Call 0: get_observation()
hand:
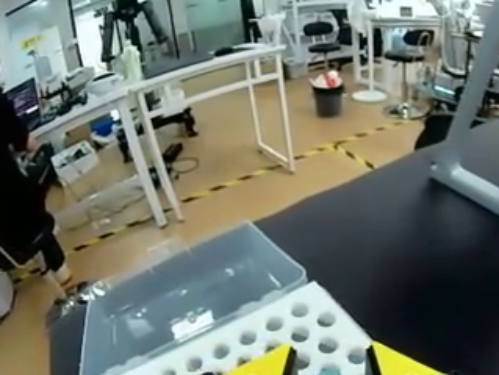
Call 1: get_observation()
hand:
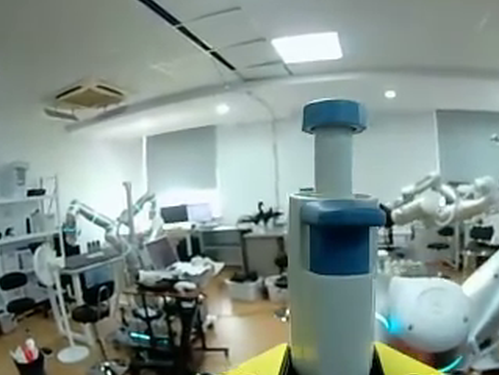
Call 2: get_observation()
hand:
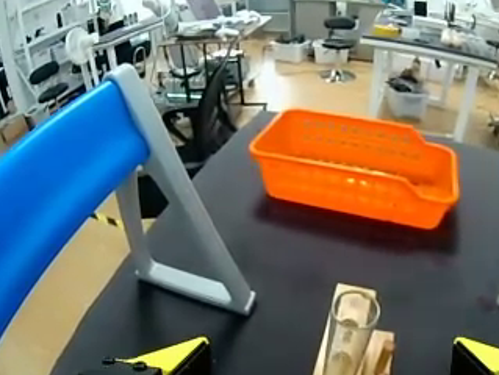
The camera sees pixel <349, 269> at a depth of 0.39 m.
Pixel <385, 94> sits 2.39 m from the camera.
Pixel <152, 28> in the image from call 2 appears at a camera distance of 2.91 m.
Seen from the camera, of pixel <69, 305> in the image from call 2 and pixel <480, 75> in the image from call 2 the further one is pixel <480, 75> in the image from call 2.
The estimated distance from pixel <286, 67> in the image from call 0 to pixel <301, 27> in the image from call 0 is 0.70 m.
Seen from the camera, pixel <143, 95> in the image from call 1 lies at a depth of 4.12 m.
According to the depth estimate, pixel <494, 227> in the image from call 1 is 2.98 m from the camera.
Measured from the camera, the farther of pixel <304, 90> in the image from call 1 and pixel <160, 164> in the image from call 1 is pixel <160, 164> in the image from call 1.
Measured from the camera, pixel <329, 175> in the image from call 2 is 0.43 m away.
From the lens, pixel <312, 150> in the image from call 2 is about 0.58 m away.
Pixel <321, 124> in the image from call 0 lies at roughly 2.54 m from the camera.
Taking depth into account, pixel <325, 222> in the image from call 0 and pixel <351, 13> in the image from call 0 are 2.94 m apart.
